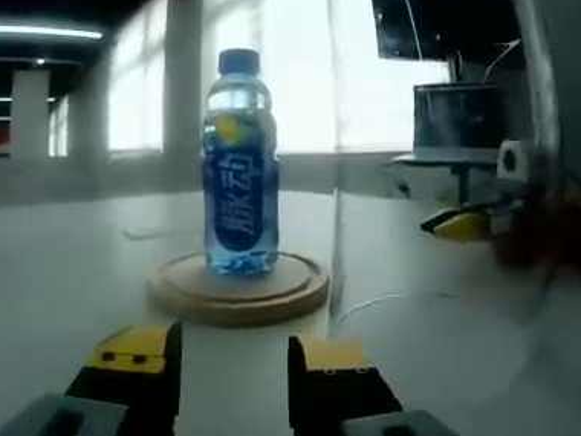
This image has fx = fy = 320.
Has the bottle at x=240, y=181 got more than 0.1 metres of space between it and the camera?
Yep.

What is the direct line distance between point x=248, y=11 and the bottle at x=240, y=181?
2.044 metres.

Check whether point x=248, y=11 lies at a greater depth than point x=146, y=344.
Yep.

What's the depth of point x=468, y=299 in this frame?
0.282 metres.

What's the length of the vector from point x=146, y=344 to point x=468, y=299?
0.296 metres.

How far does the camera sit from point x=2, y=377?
0.127 metres.

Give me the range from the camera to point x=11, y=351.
0.157 metres.

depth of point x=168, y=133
2.580 metres.

